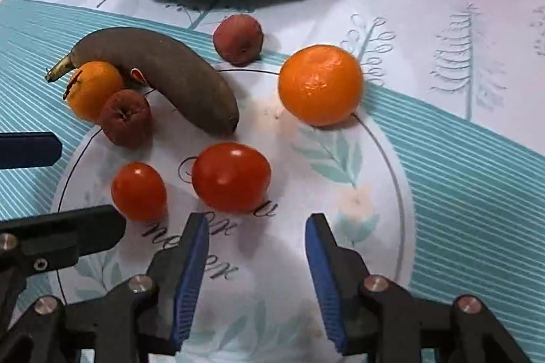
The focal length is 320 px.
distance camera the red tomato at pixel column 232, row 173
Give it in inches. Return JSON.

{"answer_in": 5.5}

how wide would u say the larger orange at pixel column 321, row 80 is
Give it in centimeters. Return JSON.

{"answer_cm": 4.3}

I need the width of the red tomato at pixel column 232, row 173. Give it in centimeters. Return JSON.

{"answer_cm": 3.5}

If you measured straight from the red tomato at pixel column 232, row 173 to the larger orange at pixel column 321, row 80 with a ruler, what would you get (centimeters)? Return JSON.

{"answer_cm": 6.2}

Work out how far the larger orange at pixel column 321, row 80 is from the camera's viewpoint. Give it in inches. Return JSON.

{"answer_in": 6.0}

